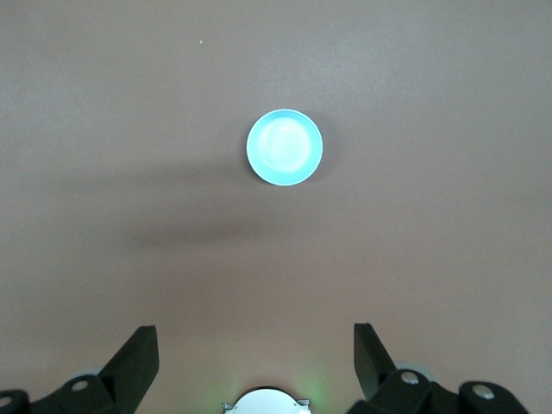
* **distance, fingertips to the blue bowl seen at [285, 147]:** 0.437 meters.
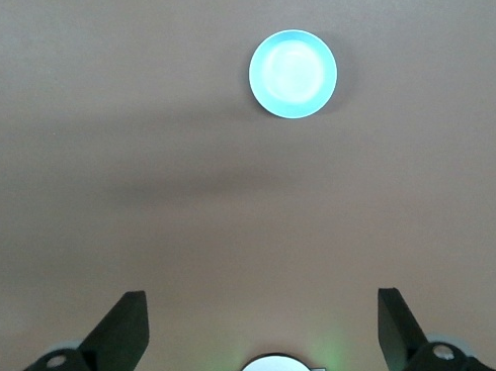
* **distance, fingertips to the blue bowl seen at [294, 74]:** 0.449 meters.
